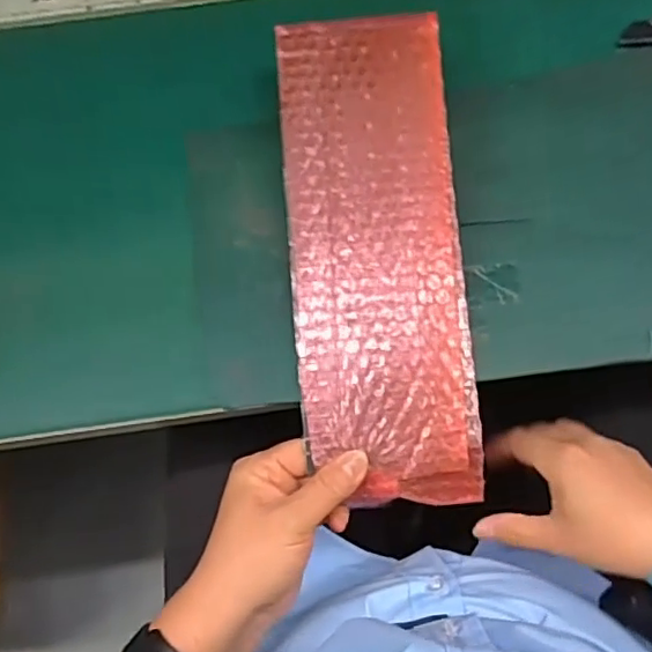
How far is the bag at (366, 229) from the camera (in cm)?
42.0
